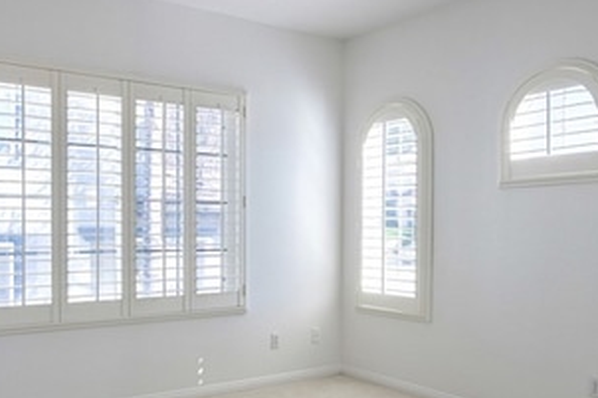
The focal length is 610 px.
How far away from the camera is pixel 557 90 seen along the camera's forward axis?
13.1 feet

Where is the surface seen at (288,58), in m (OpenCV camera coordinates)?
(-0.11, -1.13, 5.03)

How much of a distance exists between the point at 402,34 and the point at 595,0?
1.42m

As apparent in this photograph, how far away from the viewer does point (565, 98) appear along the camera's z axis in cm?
395

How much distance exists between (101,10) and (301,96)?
5.80ft

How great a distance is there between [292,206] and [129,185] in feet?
4.78

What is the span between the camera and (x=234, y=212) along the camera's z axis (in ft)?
15.1

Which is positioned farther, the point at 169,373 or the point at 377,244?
the point at 377,244

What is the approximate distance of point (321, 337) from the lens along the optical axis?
5.14 meters

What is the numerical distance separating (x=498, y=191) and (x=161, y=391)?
8.86 ft

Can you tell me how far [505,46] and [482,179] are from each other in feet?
2.88

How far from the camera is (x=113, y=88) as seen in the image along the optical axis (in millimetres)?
4011

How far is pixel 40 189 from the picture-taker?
144 inches

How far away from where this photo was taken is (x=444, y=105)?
4.61 m

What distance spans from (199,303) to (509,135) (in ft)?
7.94

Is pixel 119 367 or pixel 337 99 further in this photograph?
pixel 337 99

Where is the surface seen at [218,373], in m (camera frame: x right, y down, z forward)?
(-0.61, 1.32, 4.47)

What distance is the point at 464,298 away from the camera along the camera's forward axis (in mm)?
4413

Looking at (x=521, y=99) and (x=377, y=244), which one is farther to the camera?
(x=377, y=244)

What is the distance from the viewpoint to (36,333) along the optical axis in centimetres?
362

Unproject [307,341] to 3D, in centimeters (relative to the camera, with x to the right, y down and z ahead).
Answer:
(6, 120, 505)
